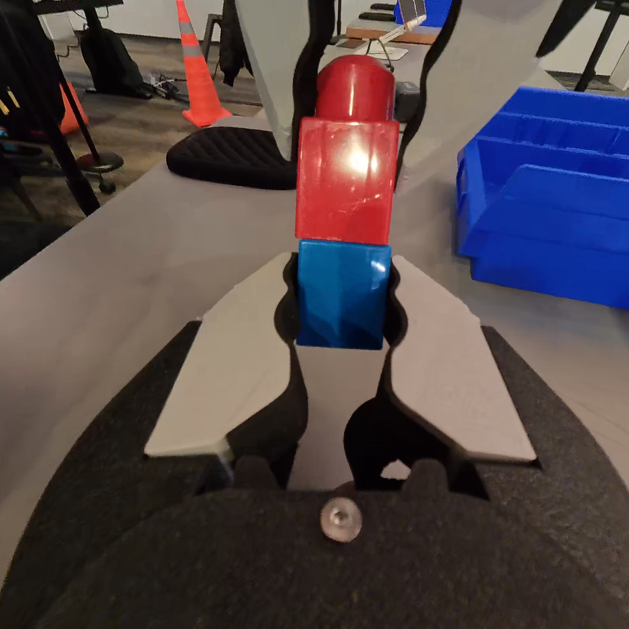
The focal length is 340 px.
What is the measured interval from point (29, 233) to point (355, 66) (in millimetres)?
415

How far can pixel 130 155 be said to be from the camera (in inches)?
81.96

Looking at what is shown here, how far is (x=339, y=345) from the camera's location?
122 millimetres

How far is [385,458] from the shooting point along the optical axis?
176mm

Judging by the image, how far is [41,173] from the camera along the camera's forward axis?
1576mm

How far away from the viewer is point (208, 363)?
0.082m

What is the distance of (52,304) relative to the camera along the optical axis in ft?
0.834

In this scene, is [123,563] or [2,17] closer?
[123,563]

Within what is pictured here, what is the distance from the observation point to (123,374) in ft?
0.708

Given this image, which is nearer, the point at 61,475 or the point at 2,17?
the point at 61,475

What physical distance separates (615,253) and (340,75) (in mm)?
226

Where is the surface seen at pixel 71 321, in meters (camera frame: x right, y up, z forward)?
(-0.162, -0.002, 0.243)

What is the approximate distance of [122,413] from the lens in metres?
0.073

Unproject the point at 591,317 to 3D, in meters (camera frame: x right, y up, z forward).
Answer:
(0.210, -0.001, 0.238)

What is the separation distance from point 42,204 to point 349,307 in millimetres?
2096

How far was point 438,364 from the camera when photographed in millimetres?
79

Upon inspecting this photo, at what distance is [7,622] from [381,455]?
0.151 metres

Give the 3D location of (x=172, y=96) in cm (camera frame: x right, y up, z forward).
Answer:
(-119.7, 189.1, 283.7)

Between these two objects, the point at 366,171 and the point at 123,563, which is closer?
the point at 123,563

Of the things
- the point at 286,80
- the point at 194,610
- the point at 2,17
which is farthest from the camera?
the point at 2,17

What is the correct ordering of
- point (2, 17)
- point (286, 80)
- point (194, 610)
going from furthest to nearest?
1. point (2, 17)
2. point (286, 80)
3. point (194, 610)

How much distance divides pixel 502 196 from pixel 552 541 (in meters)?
0.206
